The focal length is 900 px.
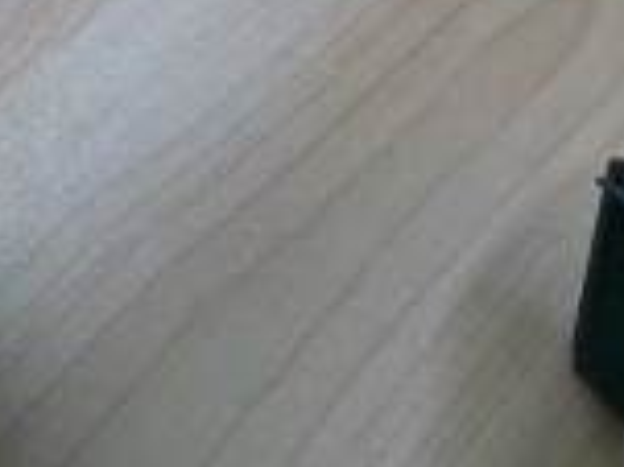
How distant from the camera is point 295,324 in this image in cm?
10.3

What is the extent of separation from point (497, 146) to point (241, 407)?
47 mm

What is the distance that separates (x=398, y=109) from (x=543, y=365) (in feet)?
0.118

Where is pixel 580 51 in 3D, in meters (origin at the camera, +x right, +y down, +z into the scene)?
(0.035, -0.024, 0.125)

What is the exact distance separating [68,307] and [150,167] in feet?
0.068

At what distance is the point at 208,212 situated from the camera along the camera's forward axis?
10.7 cm

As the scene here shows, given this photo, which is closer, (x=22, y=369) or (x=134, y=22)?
(x=22, y=369)

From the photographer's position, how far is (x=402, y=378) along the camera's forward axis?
10.2 cm

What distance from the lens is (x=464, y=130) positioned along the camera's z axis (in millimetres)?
117

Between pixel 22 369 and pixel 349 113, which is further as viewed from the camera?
pixel 349 113

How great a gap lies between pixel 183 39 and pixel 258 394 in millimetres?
48

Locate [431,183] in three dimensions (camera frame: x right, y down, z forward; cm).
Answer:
(1.4, -0.6, 11.3)

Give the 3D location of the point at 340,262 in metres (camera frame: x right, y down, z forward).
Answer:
(0.003, 0.003, 0.107)

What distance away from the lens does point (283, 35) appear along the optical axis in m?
0.120

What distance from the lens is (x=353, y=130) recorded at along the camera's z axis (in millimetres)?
115

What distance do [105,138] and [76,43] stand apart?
0.050 feet

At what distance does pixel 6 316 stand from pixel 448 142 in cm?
5.8

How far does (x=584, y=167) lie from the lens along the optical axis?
117 mm

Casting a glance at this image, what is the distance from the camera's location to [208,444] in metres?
0.096

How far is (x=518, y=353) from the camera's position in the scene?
0.346ft
